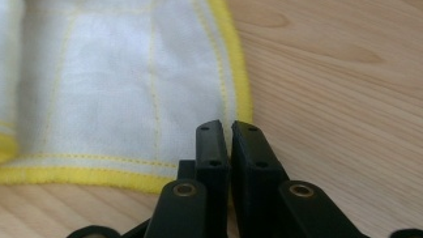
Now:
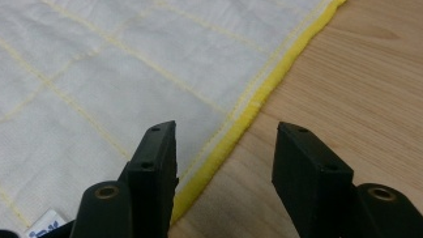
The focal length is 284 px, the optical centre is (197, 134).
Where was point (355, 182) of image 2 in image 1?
out of view
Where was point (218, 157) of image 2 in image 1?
out of view
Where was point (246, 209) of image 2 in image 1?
out of view
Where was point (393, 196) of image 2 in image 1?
on the gripper
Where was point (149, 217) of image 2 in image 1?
on the gripper
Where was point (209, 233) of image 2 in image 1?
out of view
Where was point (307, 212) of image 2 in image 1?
on the gripper
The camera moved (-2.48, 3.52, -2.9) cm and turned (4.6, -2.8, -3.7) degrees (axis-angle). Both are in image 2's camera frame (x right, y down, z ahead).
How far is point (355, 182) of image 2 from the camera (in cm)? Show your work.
Same point in image 1: out of view, so can't triangulate
Depth by eye: about 12.3 cm
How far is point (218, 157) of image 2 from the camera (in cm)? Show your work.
Same point in image 1: out of view, so can't triangulate
Depth by eye: about 12.9 cm
